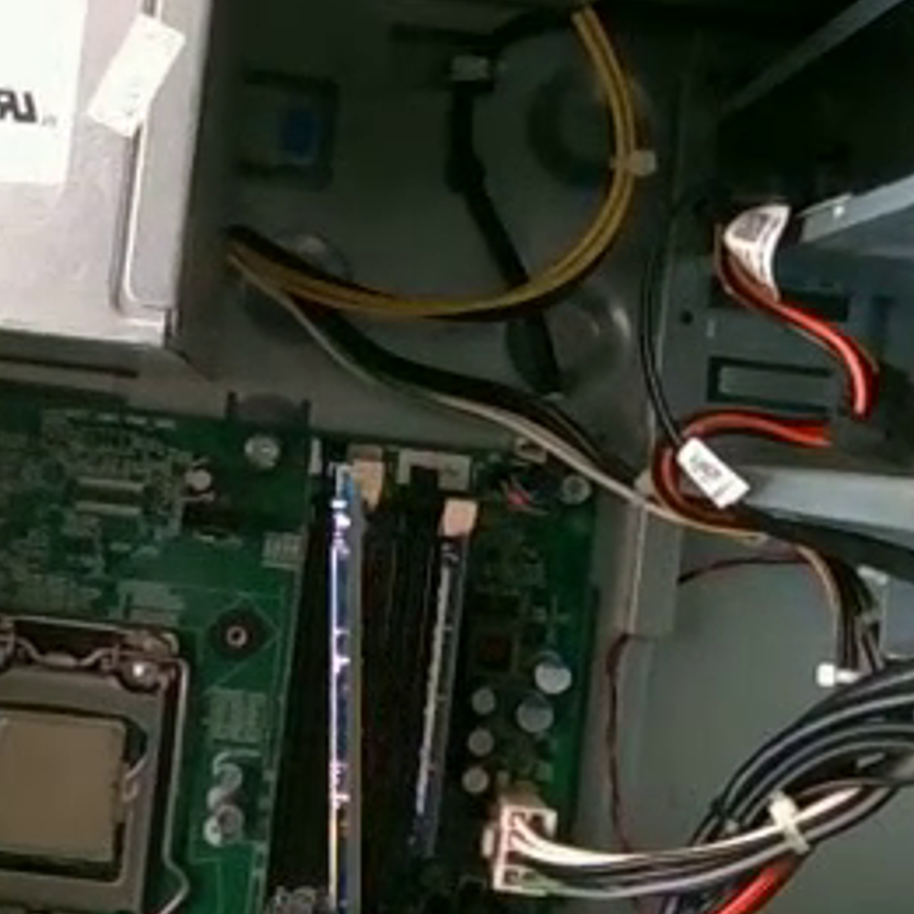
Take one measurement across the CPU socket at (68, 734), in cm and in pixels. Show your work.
Actual span ≈ 6.5 cm
Endpoints: (55, 912), (76, 626)
Apparent span = √((76 - 55)² + (912 - 626)²) = 287 px
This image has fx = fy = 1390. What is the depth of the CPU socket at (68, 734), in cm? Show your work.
Depth = focal length × actual span / apparent span = 1390 × 6.5 / 287 = 31.5 cm
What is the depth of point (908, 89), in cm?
22.4
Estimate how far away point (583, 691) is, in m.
0.329
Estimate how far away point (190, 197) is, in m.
0.184
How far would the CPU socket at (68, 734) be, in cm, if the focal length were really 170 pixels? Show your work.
Depth = focal length × actual span / apparent span = 170 × 6.5 / 287 = 3.9 cm
